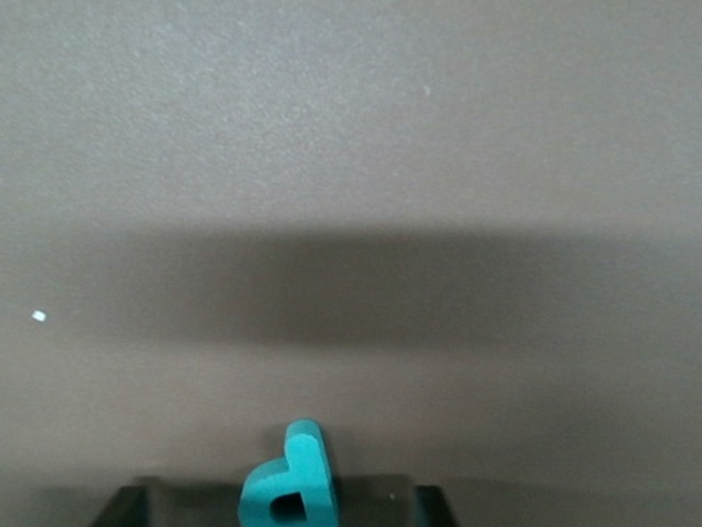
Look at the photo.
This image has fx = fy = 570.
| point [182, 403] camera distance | 146 millimetres. |
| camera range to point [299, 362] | 146 millimetres. |
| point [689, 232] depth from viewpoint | 147 millimetres. |
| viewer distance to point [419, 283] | 145 millimetres. |
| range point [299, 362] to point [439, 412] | 40 millimetres. |
